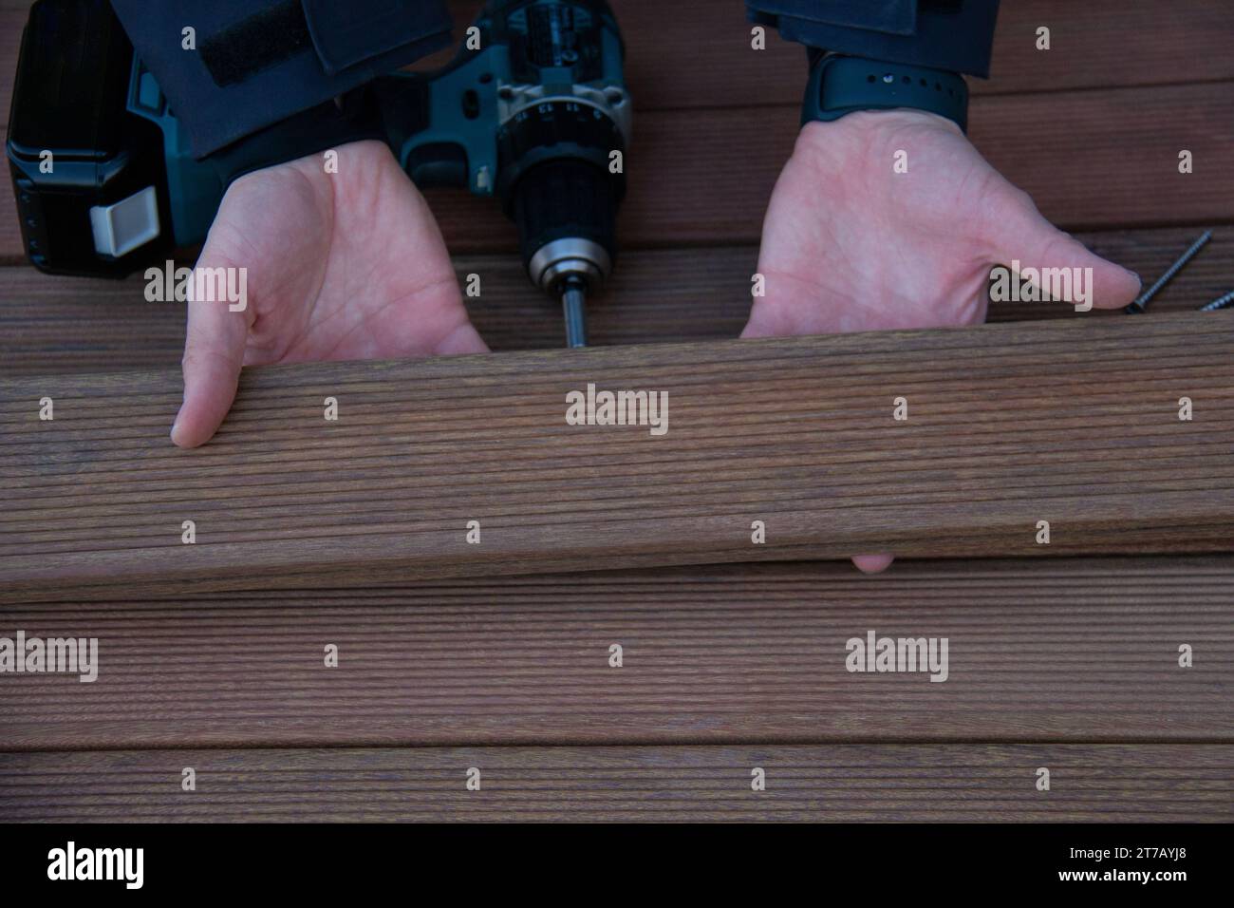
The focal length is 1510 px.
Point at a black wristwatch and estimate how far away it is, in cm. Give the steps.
Pixel: (881, 89)
Opposite edges: (806, 85), (967, 94)
Size in pixels = sqrt((967 - 806)^2 + (94 - 85)^2) = 161 px
Physical size ≈ 6.2 cm
Depth = focal length * physical size / size in pixels = 1510 * 6.2 / 161 = 58.1 cm
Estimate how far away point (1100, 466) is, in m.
0.491
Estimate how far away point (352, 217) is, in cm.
58.1
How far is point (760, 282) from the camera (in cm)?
57.5
